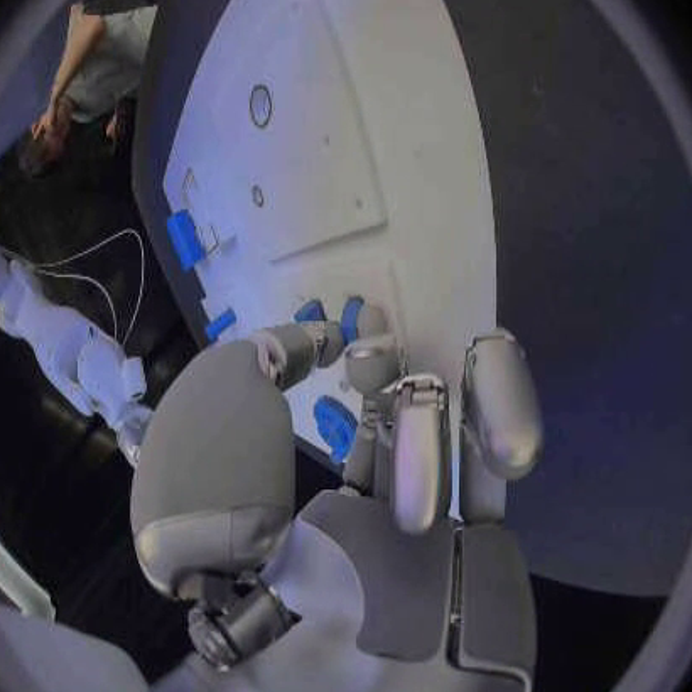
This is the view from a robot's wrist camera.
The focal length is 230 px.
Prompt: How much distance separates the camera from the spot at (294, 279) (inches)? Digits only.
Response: 6.7

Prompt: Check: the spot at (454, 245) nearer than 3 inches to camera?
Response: No.

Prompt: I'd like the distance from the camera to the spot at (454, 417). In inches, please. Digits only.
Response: 5.6

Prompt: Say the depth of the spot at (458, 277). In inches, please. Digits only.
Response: 4.0

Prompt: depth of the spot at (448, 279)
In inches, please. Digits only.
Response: 4.1

